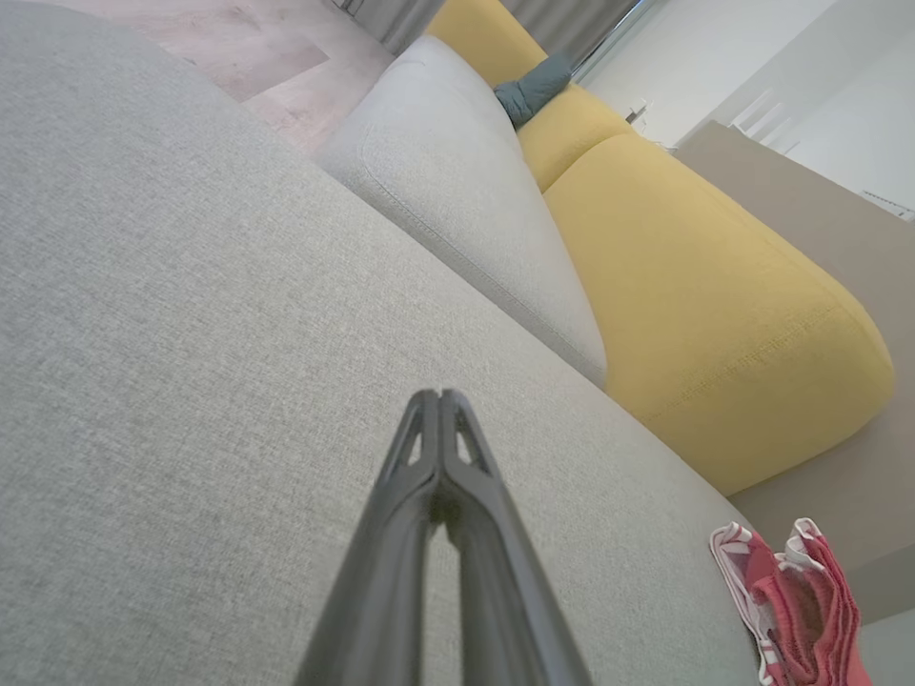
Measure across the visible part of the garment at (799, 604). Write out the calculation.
True size ≈ 8.5 cm
Opposite edges: (745, 625), (848, 587)
Size in the image = √((848 − 745)² + (625 − 587)²) = 110 px
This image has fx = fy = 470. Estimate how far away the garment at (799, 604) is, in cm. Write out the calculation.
Depth = focal length × true size / size in the image = 470 × 8.5 / 110 = 36.3 cm
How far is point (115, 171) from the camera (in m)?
0.225
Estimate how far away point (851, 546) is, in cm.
69.6
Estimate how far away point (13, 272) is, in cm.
16.2
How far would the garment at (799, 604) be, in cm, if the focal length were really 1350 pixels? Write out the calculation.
Depth = focal length × true size / size in the image = 1350 × 8.5 / 110 = 104.3 cm
